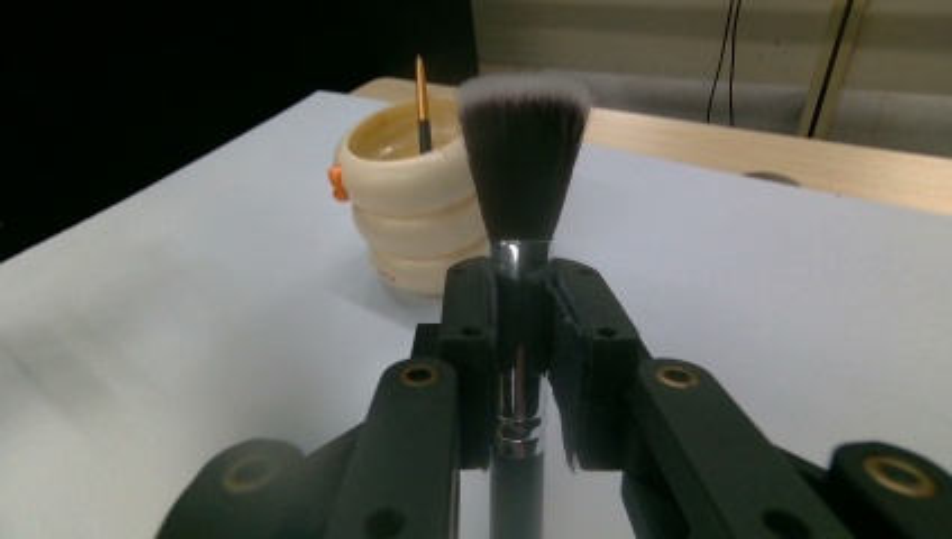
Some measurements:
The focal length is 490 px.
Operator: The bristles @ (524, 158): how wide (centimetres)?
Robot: 1.9 centimetres
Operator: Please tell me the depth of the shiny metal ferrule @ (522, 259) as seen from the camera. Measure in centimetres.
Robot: 8.9 centimetres
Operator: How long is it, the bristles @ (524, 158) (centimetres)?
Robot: 2.8 centimetres
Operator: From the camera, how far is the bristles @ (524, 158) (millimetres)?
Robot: 82 millimetres
